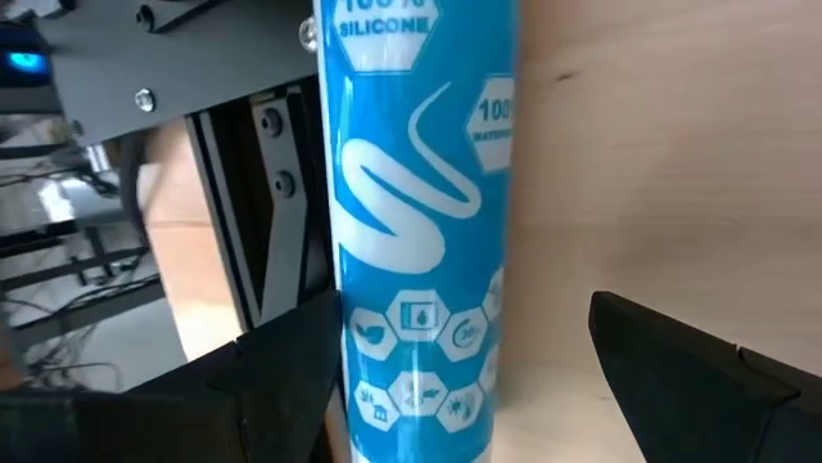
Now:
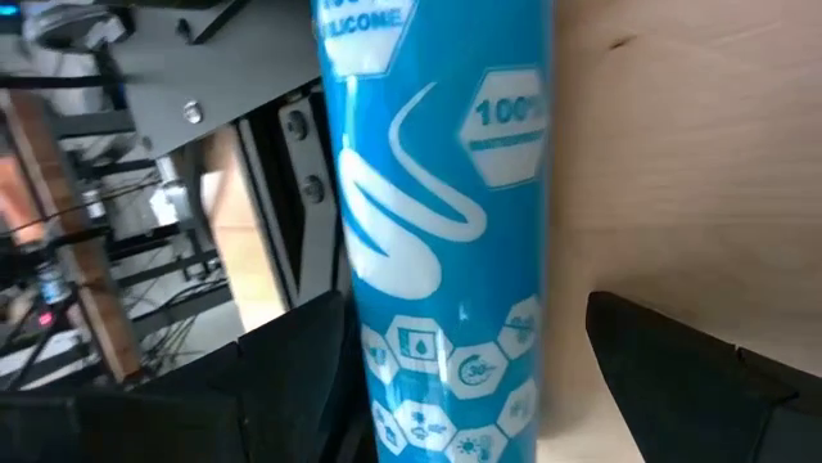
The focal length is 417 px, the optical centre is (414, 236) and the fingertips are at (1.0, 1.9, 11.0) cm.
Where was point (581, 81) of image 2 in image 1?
[534, 103]
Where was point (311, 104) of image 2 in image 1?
[287, 104]
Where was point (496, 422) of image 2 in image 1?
[478, 380]
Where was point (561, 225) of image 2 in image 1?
[514, 222]
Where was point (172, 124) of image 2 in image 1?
[115, 110]
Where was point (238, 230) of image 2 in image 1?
[179, 225]
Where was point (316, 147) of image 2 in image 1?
[290, 144]
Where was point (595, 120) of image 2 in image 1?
[544, 135]
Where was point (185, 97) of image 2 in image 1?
[136, 84]
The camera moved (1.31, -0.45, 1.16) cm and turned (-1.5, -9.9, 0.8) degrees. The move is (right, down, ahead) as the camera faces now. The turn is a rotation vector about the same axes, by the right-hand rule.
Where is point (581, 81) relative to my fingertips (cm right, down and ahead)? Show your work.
In image 1: (534, 103)
Lens distortion: small
With the camera's turn undone = (534, 103) rotated by (1.5, 9.9, -0.8) degrees = (616, 79)
Shift in x = 616 - 581 = 35 px
Pixels from centre = 616 - 414 = 202 px
Depth = (focal length · move right - pixels from centre · move ahead) / shift = (417 · 1.31 - 202 · 1.16) / 35 = (546.27 - 234.32) / 35 = 311.95 / 35 = 8.9 cm
Right of the camera = (x - centre x) · depth / focal length = (581 - 414) · 8.9 / 417 = 3.6 cm
Down from the camera = (y - centre y) · depth / focal length = (81 - 236) · 8.9 / 417 = -3.3 cm
From the fingertips = (right, down, depth) - fingertips = (3.6, -3.3, 8.9) - (1.0, 1.9, 11.0) = (2.6, -5.2, -2.1) cm
Would the fingertips close on that exact spot? no
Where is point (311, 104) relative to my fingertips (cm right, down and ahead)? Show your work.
In image 1: (287, 104)
Lens distortion: small
With the camera's turn undone = (287, 104) rotated by (1.5, 9.9, -0.8) degrees = (360, 98)
Shift in x = 360 - 311 = 49 px
Pixels from centre = 360 - 414 = -54 px
Depth = (focal length · move right - pixels from centre · move ahead) / shift = (417 · 1.31 - (-54) · 1.16) / 49 = (546.27 - (-62.64)) / 49 = 608.91 / 49 = 12.4 cm
Right of the camera = (x - centre x) · depth / focal length = (311 - 414) · 12.4 / 417 = -3.1 cm
Down from the camera = (y - centre y) · depth / focal length = (104 - 236) · 12.4 / 417 = -3.9 cm
From the fingertips = (right, down, depth) - fingertips = (-3.1, -3.9, 12.4) - (1.0, 1.9, 11.0) = (-4.1, -5.8, 1.4) cm
Would the fingertips close on that exact spot? no
